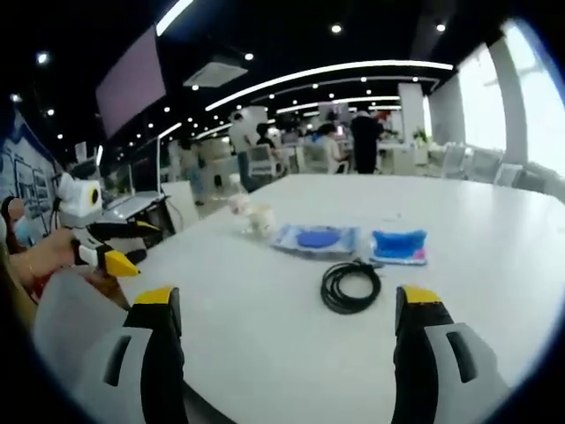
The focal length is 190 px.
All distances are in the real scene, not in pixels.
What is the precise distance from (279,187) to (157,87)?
770mm

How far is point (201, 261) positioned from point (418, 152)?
10.779ft

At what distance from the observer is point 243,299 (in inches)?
12.02

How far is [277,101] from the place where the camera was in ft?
16.23

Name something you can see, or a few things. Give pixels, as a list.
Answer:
- cable [350, 286]

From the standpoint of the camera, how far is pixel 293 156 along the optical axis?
3782 mm

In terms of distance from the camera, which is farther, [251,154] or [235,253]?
[251,154]

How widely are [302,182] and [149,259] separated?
842mm

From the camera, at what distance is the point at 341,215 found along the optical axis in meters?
0.58

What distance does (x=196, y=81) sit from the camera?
8.450ft

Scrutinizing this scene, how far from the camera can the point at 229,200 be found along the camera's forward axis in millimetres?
528

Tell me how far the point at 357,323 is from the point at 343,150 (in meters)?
2.82

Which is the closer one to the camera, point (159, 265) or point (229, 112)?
point (159, 265)

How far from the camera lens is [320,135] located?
102.92 inches

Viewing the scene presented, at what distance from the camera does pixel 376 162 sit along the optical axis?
2520mm

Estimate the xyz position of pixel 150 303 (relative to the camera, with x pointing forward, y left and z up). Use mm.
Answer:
(64, 66, -46)

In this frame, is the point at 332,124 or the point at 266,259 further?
the point at 332,124

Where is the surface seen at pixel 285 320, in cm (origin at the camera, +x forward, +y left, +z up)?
(25.3, 0.1, -17.3)
